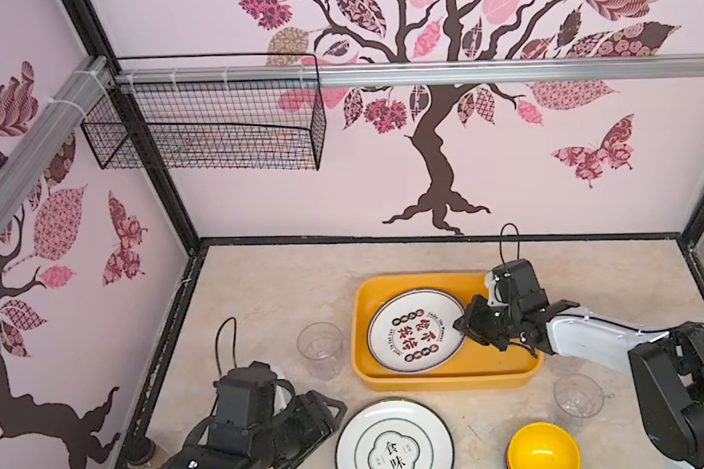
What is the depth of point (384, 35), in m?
0.916
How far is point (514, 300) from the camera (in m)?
0.809
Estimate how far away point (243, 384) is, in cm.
58.7
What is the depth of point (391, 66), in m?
0.953
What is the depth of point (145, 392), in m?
1.054
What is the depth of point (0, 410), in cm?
70.3
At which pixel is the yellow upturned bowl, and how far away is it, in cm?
(543, 461), 87.3 cm
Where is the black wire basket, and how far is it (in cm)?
(133, 127), 98.8 cm
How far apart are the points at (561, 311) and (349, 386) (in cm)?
44.3
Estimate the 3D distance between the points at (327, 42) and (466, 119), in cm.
30.5
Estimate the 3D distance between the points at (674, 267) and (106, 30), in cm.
121.3
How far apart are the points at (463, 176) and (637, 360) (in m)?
0.706
